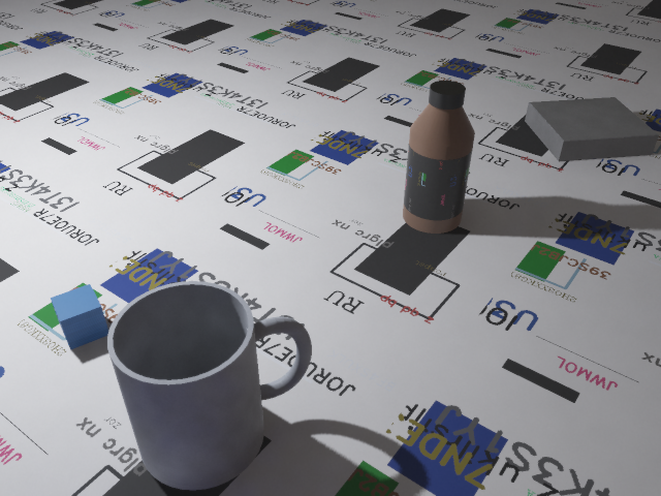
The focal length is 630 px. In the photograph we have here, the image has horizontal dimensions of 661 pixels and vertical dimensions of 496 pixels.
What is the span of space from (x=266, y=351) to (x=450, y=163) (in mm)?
226

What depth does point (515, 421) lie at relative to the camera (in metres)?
0.424

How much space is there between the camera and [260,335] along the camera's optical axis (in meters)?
0.374

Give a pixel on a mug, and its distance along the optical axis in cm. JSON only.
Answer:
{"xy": [210, 406], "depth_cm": 34.2}

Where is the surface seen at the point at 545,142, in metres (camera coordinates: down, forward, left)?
(-0.121, 0.722, -0.247)

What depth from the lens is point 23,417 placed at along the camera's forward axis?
0.425m

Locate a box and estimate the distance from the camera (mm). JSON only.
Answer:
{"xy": [590, 129], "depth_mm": 701}

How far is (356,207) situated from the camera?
625mm

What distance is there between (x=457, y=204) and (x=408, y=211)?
4.6 cm

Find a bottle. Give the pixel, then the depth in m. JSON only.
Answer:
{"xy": [438, 161], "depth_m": 0.544}

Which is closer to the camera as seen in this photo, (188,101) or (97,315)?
(97,315)

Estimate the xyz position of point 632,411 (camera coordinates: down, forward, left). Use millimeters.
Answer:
(112, 431, -207)

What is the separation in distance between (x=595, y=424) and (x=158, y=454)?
28.3 cm

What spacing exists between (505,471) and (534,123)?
47.4 cm

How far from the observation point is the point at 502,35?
1.011 m

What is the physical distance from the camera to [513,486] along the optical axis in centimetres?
38.6

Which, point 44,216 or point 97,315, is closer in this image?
point 97,315

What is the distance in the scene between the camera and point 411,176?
1.871 ft

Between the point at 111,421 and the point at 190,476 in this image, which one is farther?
the point at 111,421

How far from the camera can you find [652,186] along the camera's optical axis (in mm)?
657

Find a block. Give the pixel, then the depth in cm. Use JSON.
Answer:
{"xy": [80, 316], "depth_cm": 46.2}
